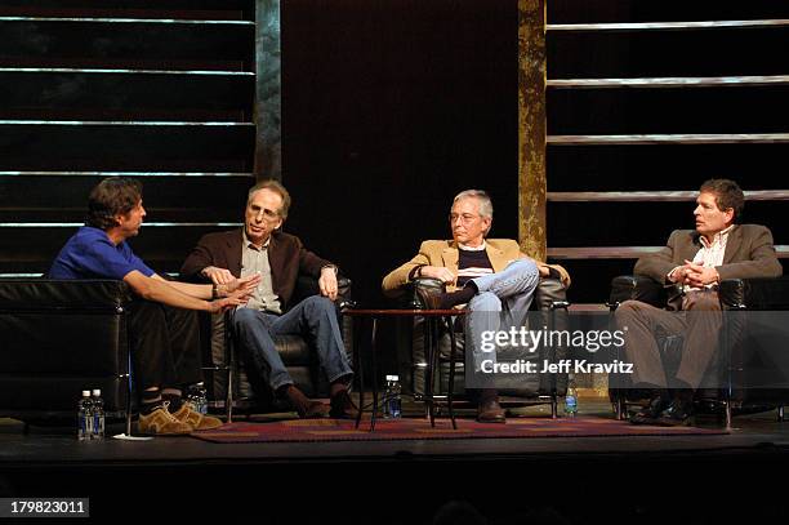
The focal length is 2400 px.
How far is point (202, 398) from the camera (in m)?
10.775
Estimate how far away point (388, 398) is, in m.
11.150
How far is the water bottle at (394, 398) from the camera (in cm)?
1112.9
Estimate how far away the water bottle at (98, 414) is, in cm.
934.5
